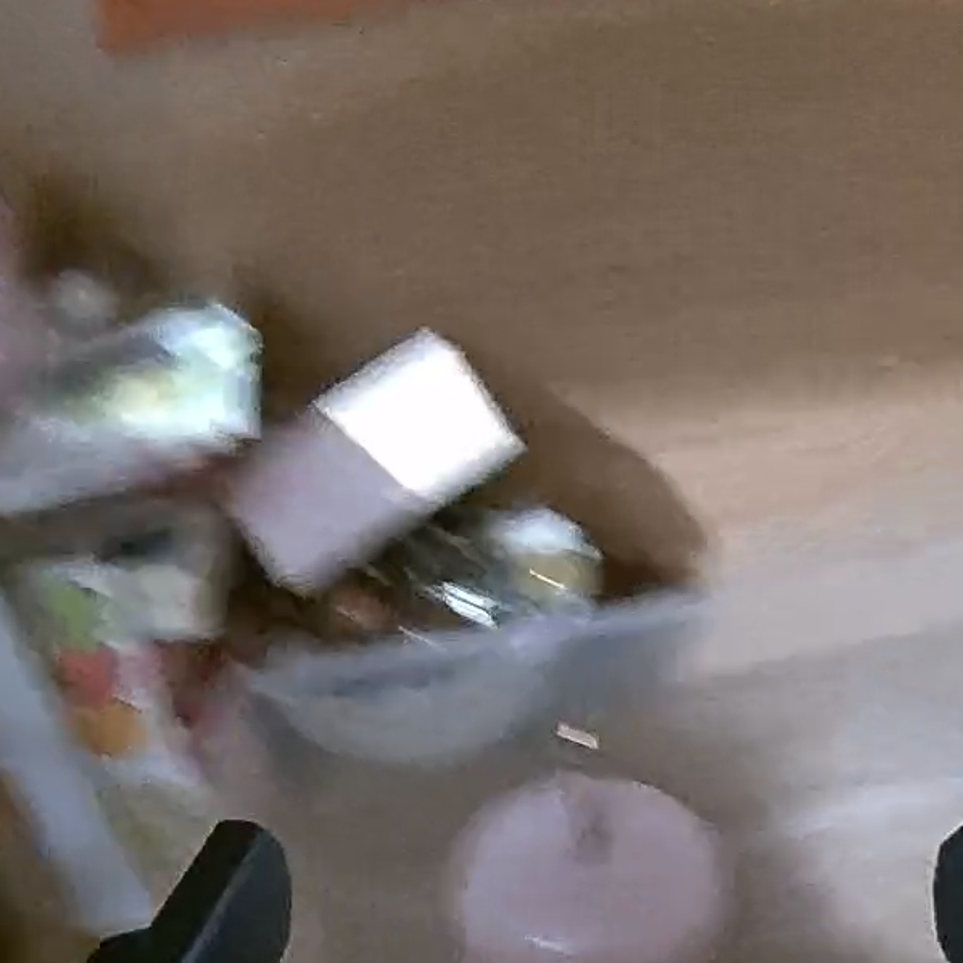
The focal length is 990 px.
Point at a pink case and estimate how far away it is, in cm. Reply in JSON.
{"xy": [583, 902], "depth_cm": 19.7}
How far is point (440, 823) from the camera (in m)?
0.27
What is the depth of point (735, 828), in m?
0.26
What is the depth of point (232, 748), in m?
0.20
